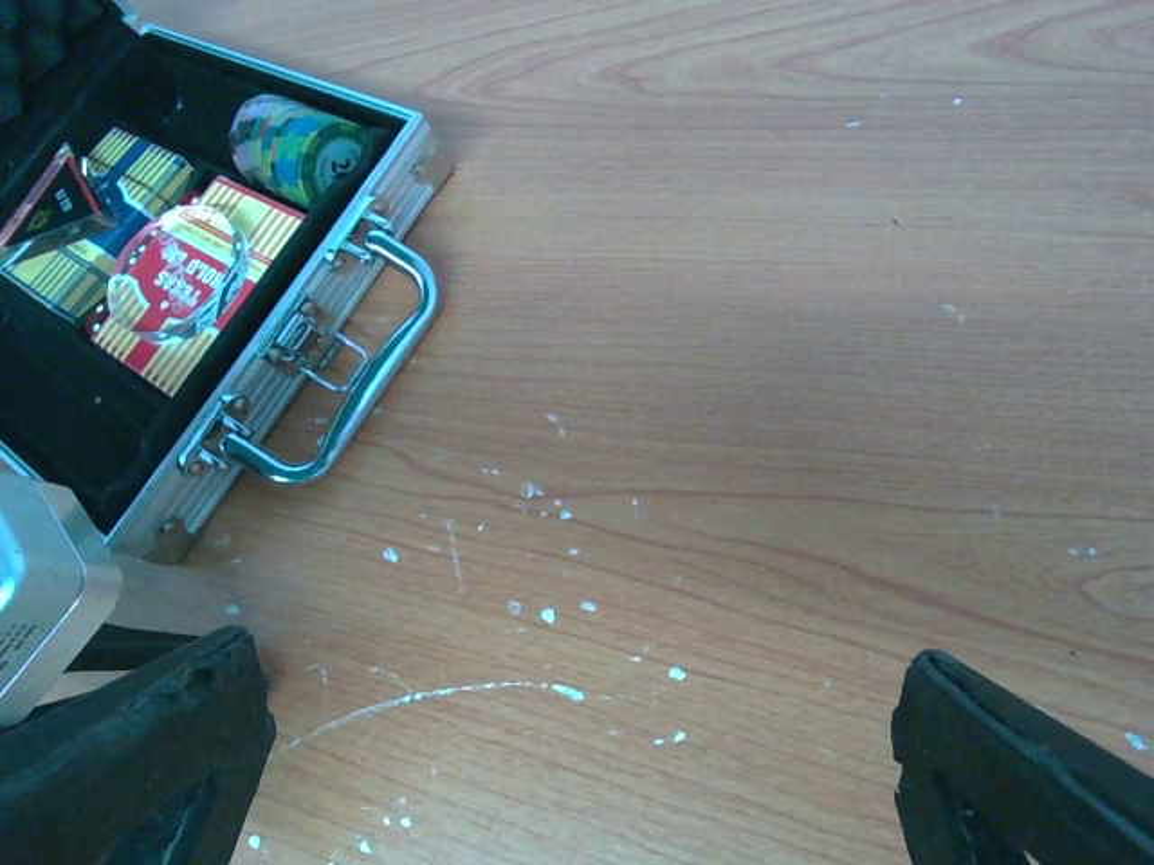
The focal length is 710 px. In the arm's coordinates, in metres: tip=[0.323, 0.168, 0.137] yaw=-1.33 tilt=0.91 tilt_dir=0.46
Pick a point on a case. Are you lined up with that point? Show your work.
Case: at (146, 458)
Where the gripper would land if lowered vertically: (706, 697)
Offset right in the image ≈ -0.190 m
Offset up in the image ≈ 0.081 m
Image right, in the arm's axes = (cos(yaw), sin(yaw)) = (cos(-1.33), sin(-1.33)) = (0.238, -0.971)
Image up, in the arm's axes = (-sin(yaw), cos(yaw)) = (0.971, 0.238)
Move = offset right × image right + offset up × image up = -0.190 × (0.238, -0.971) + 0.081 × (0.971, 0.238) = (0.033, 0.204) m
Goal = tip + move = (0.323, 0.168) + (0.033, 0.204) = (0.356, 0.372) m
Length of the move = √(0.033² + 0.204²) = 0.207 m
Lined up (within 0.02 m)? 0.207 ≥ 0.02, so no
